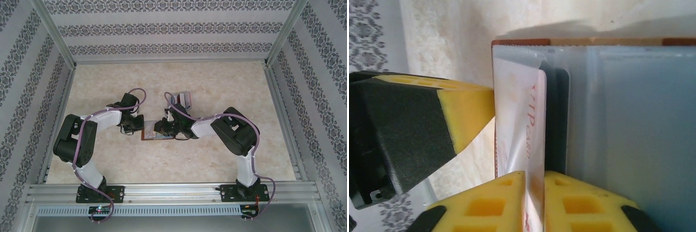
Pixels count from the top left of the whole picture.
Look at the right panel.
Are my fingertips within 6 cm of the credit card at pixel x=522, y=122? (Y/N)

Y

